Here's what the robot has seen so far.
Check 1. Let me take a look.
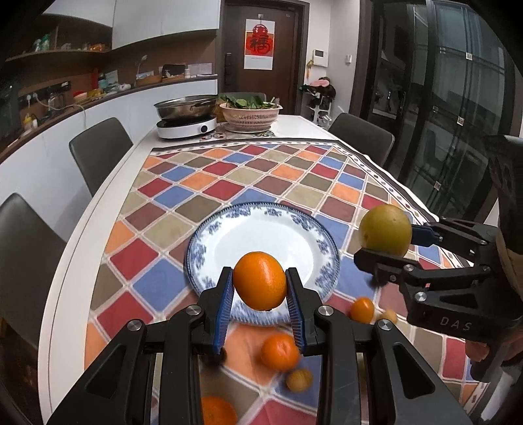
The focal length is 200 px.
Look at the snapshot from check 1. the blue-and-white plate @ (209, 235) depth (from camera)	29.9 cm
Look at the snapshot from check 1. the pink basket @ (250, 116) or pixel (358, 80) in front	the pink basket @ (250, 116)
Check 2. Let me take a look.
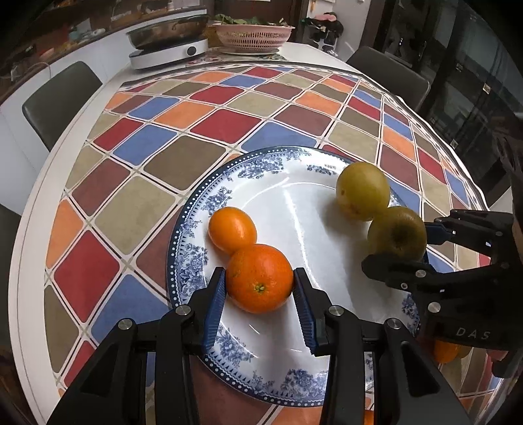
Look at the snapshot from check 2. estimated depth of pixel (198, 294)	9.0 cm
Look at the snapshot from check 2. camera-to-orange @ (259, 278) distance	9.9 cm
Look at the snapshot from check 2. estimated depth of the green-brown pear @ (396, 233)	11.1 cm
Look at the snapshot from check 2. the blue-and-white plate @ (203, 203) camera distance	15.2 cm
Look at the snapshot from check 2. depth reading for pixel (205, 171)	18.5 cm
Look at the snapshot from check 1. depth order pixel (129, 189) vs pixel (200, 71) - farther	pixel (200, 71)
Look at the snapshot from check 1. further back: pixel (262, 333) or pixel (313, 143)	pixel (313, 143)
